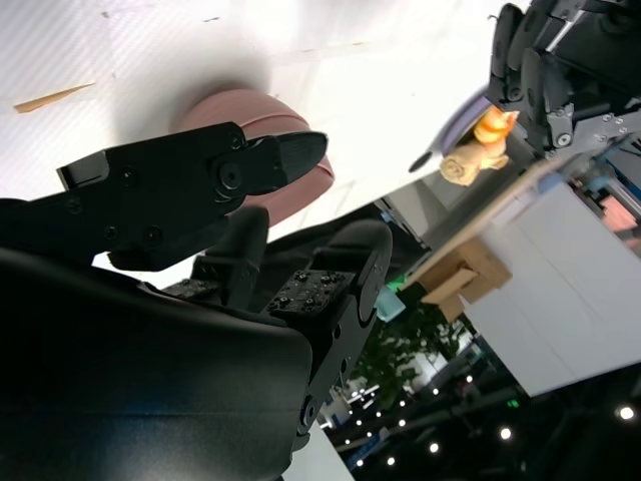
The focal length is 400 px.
[request] The point at (x=552, y=53) and the point at (x=555, y=212): which of them is farther from the lens?
[reply] point at (x=555, y=212)
[request] The point at (x=453, y=241) and the point at (x=554, y=423): which of them is farther from the lens?
[reply] point at (x=554, y=423)
[request] The point at (x=486, y=438) and the point at (x=376, y=167): which of them is farther from the lens?
[reply] point at (x=486, y=438)
